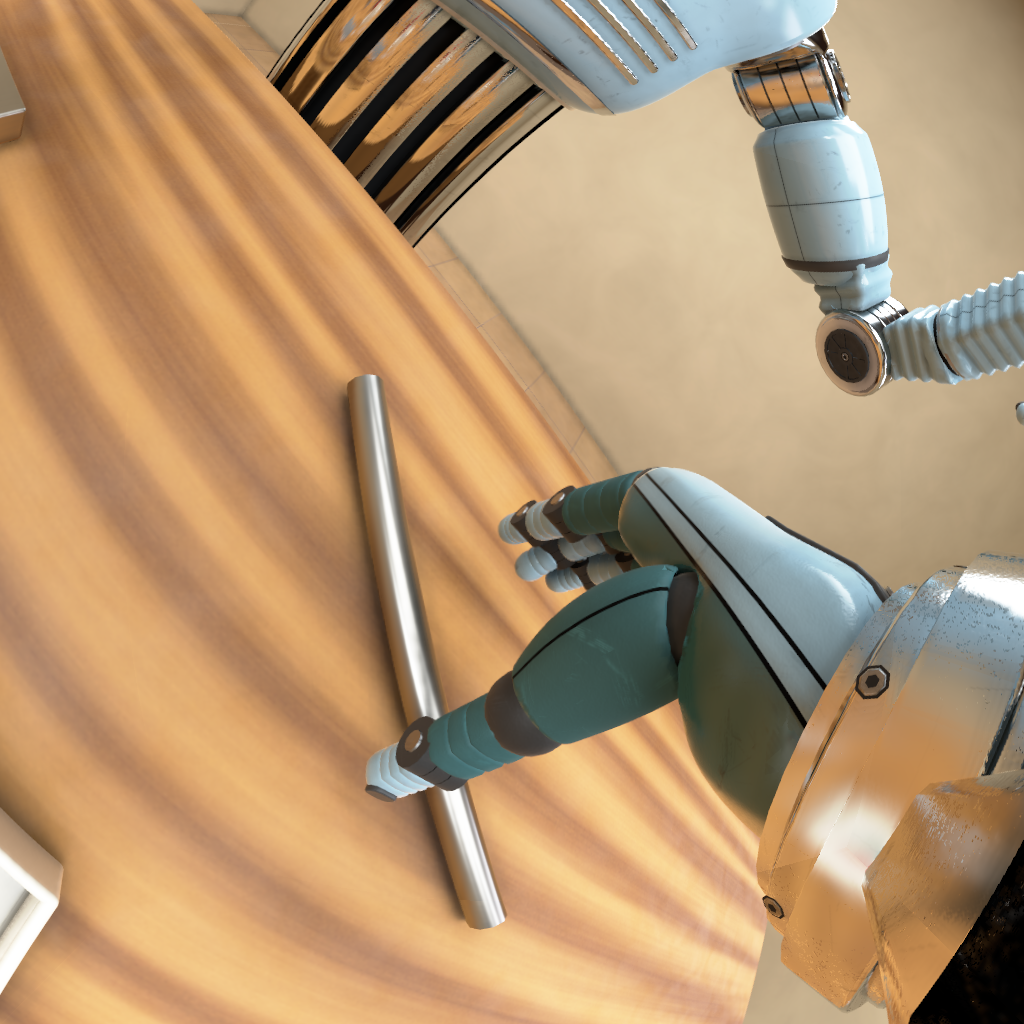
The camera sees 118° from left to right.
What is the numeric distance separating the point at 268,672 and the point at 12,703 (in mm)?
82

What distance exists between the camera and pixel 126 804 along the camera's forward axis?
8.8cm

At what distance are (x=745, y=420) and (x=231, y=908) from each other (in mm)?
2031

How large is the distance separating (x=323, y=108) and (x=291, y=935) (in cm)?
50.5

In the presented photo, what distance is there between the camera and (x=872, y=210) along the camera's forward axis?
30.4 centimetres

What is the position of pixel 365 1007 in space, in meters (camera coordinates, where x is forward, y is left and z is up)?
(0.102, 0.050, -0.167)

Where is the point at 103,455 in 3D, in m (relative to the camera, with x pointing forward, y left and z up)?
(0.115, 0.125, 0.017)

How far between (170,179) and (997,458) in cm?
249.2

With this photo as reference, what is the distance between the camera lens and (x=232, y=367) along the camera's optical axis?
0.525 feet

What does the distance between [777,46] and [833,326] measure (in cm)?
27.4

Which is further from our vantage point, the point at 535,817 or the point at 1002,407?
the point at 1002,407

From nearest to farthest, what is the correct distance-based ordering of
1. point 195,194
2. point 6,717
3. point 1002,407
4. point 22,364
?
point 6,717 < point 22,364 < point 195,194 < point 1002,407

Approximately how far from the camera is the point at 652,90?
269 mm

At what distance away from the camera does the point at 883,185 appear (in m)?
1.07

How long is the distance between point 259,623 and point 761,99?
0.53 meters

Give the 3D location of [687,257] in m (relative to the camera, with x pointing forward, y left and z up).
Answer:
(1.529, -0.624, 0.905)

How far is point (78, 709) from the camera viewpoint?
0.09 meters

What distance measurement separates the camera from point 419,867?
0.471ft

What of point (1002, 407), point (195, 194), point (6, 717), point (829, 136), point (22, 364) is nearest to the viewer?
point (6, 717)

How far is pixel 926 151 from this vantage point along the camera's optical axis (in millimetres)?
918

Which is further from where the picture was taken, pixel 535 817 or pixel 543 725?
pixel 535 817

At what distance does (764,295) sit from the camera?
1494mm
